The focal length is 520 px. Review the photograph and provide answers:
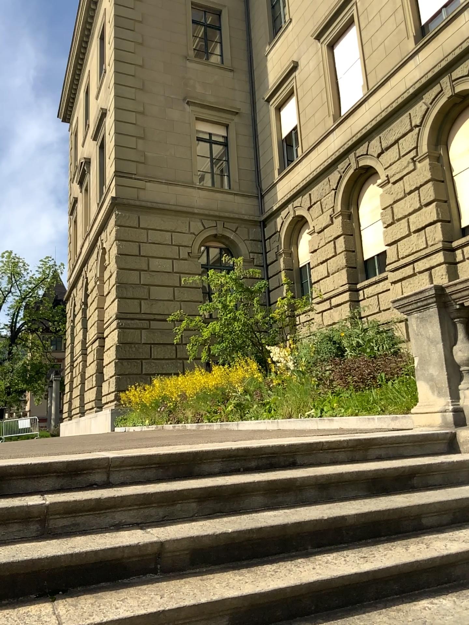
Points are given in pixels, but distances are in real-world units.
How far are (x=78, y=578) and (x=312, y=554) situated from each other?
37.4 inches

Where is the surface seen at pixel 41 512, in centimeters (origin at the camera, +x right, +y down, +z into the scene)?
(-83, 90, 225)

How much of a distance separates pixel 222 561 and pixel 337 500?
2.55ft

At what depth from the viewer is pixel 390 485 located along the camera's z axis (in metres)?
2.90

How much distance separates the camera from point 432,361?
4051 mm

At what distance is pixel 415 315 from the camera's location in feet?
13.7

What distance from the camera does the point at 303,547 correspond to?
2279 millimetres

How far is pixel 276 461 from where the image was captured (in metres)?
2.99

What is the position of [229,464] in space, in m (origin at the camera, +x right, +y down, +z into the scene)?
(-0.02, 0.88, 2.89)

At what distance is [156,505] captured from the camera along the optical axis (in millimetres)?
2414

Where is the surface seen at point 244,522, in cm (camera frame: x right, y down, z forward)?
(5, 94, 227)

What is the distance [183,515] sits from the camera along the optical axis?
2.33m

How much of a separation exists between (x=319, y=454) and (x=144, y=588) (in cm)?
155

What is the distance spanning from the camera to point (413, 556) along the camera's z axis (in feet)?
7.18

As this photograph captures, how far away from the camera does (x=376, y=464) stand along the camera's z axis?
10.0 ft
